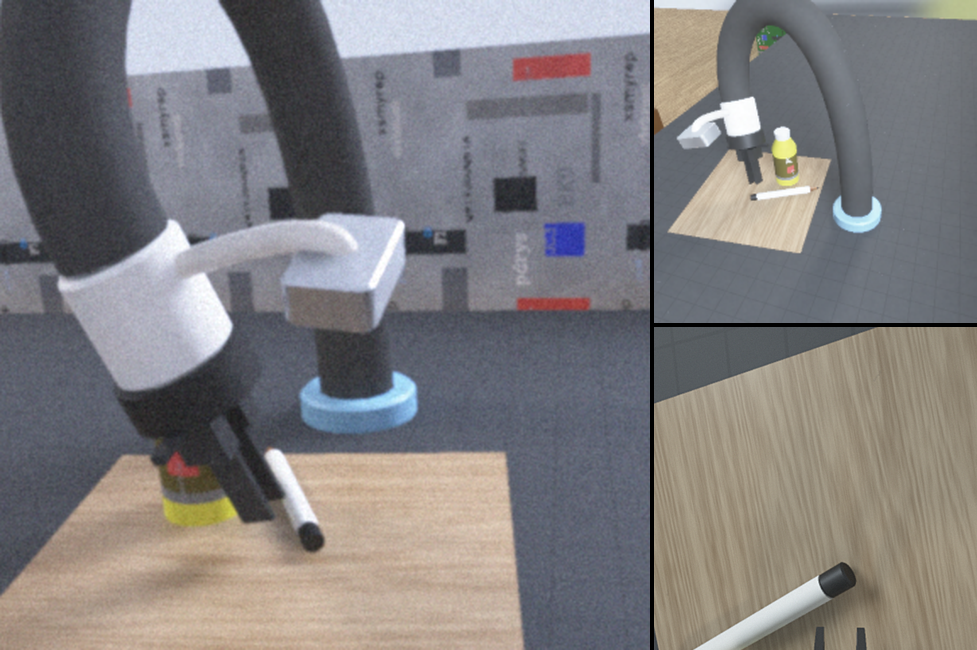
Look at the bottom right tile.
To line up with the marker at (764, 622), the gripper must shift left.
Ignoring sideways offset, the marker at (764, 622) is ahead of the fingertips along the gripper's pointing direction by 0.02m.
